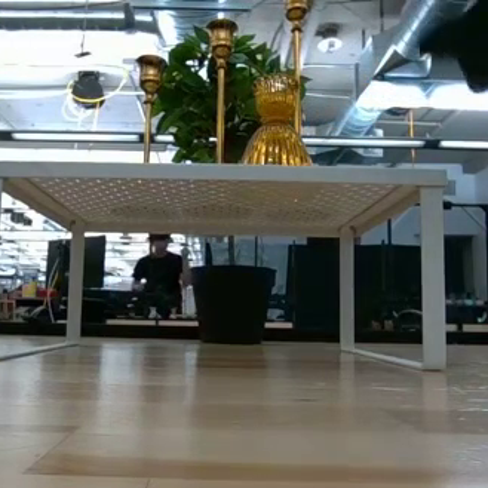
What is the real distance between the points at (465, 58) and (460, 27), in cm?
10.9
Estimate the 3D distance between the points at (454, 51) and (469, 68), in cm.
10.3
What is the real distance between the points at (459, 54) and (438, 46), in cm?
2.3
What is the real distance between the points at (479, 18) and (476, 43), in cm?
1.3
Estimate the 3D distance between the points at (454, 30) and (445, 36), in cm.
0.5
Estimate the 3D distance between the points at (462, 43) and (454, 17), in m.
0.016
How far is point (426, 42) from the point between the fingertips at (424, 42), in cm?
0.3
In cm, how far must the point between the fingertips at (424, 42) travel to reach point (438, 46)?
0.9
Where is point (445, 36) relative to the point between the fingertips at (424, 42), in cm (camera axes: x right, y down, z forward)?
0.9, 0.0, -0.6
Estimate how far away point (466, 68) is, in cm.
37.0
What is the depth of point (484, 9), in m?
0.270
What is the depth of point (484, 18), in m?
0.271
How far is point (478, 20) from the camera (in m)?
0.272
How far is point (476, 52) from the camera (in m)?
0.289
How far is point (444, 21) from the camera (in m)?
0.276
